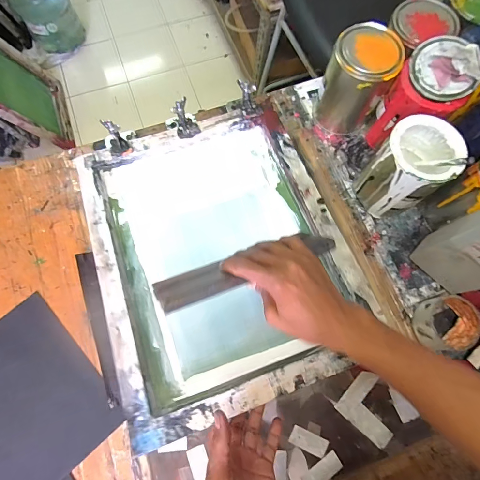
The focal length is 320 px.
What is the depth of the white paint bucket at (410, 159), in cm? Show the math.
Edge pixels: (356, 197), (458, 131)
Actual size ≈ 20.1 cm
Size in pixels = sqrt((458 - 356)^2 + (197 - 131)^2) = 121 px
Distance = focal length * actual size / size in pixels = 320 * 20.1 / 121 = 53.2 cm
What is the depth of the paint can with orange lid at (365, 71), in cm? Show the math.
Edge pixels: (391, 30), (319, 126)
Actual size ≈ 21.7 cm
Size in pixels = sqrt((391 - 319)^2 + (126 - 30)^2) = 120 px
Distance = focal length * actual size / size in pixels = 320 * 21.7 / 120 = 57.9 cm
